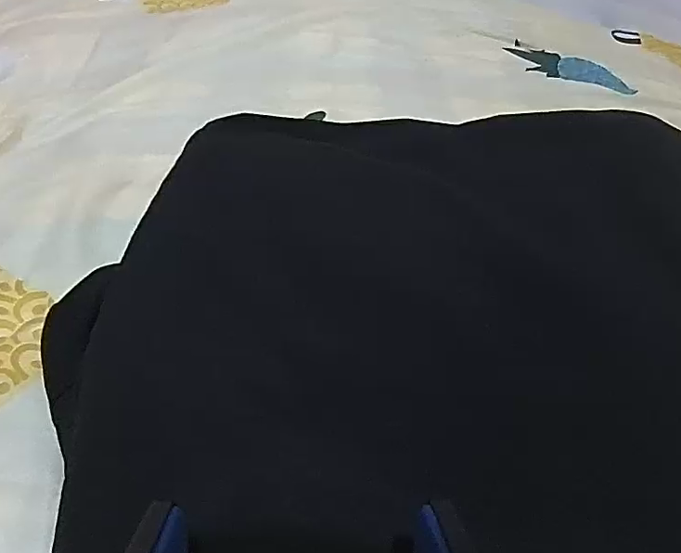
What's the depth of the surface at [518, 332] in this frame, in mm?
The camera is 205 millimeters from the surface at [518, 332].
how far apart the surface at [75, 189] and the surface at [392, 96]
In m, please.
Straight line: 0.293 meters.
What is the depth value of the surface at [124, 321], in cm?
Estimated at 19.6 centimeters.
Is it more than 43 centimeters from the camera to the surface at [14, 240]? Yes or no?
no
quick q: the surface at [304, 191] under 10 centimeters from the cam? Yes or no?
no
